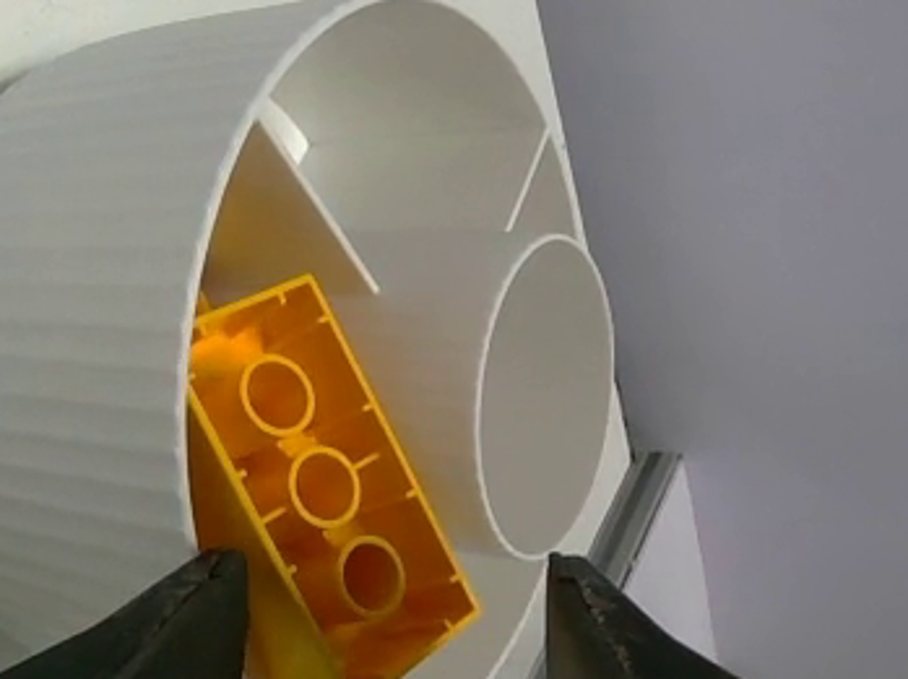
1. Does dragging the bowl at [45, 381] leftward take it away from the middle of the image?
yes
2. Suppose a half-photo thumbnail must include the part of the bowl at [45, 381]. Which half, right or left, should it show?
left
